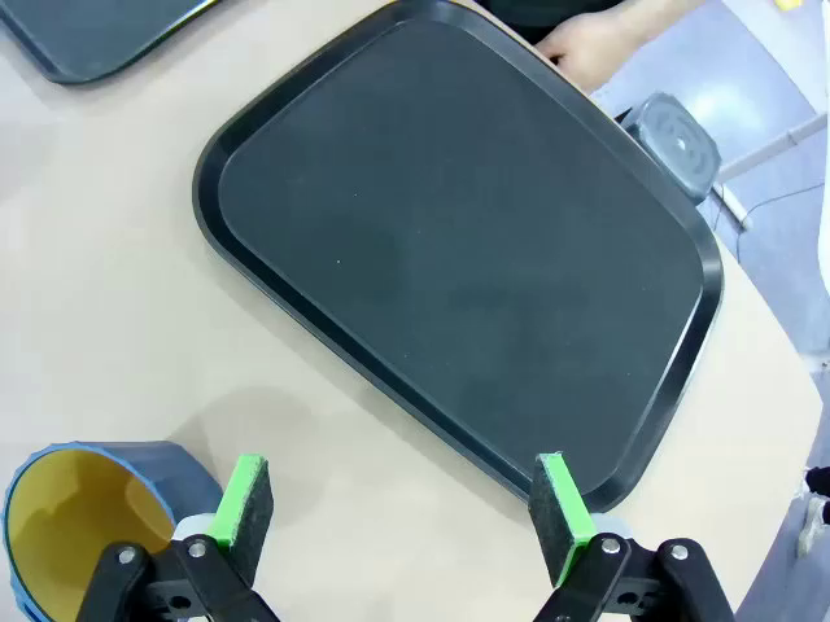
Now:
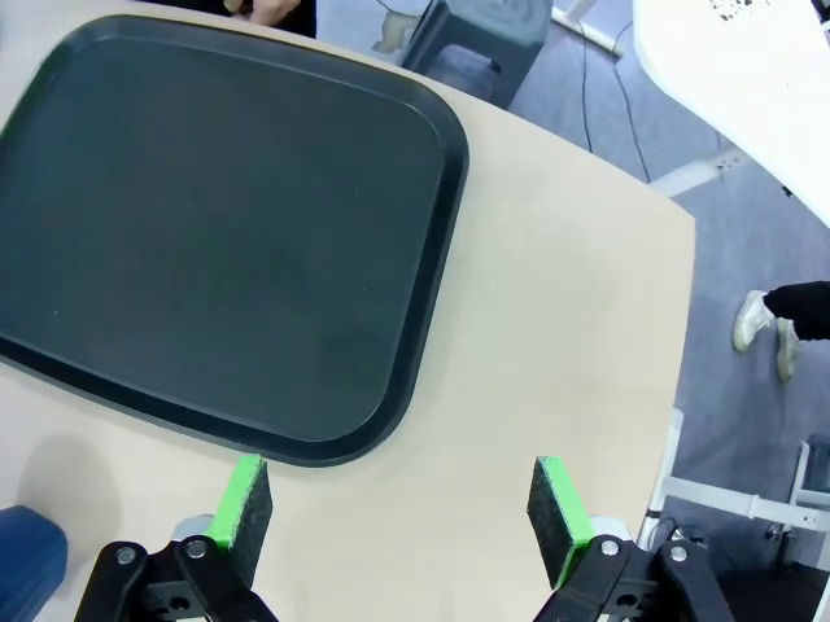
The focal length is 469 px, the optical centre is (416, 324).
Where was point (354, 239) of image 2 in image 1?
[632, 329]
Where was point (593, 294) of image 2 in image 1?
[755, 442]
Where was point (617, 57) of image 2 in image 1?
[743, 229]
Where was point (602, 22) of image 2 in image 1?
[742, 193]
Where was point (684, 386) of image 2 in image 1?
hidden
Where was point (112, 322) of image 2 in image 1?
[399, 304]
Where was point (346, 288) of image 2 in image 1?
[616, 369]
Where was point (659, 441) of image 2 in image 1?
[751, 578]
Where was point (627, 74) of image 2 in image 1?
[746, 248]
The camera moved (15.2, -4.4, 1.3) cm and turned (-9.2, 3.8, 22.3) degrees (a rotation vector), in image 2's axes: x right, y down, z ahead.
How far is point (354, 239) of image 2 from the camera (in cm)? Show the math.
In image 1: (632, 329)
Lens distortion: too large to triangulate
Estimated depth ≈ 29.3 cm
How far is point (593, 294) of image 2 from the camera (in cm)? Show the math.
In image 1: (755, 442)
Lens distortion: too large to triangulate
Estimated depth ≈ 33.9 cm
